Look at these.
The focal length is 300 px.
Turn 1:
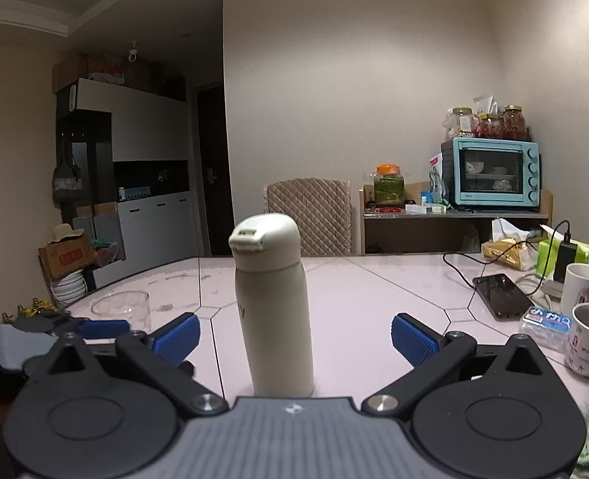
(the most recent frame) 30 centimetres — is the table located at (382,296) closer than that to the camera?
No.
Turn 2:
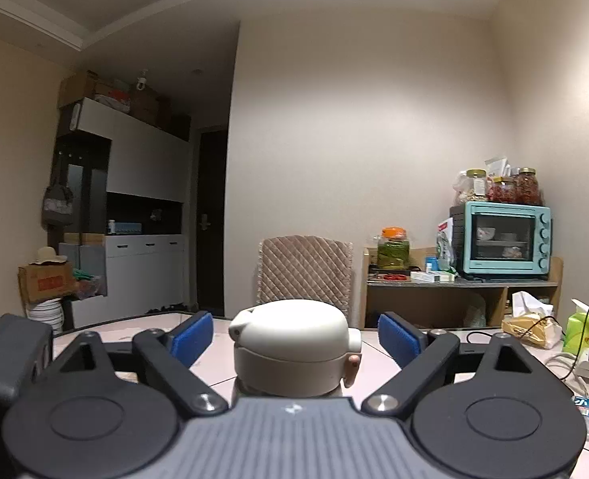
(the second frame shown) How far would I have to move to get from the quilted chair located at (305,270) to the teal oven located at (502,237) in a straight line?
87 centimetres.
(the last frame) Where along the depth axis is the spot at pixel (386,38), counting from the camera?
134 centimetres.
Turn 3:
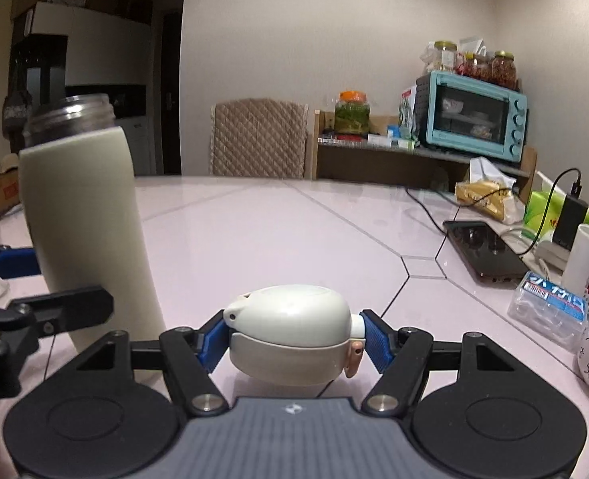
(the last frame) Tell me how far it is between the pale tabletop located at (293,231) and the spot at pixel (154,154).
309 centimetres.
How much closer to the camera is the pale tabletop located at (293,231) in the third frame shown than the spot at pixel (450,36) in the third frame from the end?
80 centimetres.
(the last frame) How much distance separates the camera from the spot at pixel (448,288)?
27 centimetres.
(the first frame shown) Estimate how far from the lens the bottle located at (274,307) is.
25 centimetres.
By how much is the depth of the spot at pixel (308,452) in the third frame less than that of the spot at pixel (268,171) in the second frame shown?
146 centimetres.
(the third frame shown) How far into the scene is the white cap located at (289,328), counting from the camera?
11 centimetres.
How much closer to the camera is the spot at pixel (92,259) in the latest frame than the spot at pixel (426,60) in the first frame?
115 centimetres.
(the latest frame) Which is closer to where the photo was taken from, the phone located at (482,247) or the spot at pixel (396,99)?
The phone located at (482,247).
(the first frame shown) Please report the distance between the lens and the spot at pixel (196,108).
311 centimetres.
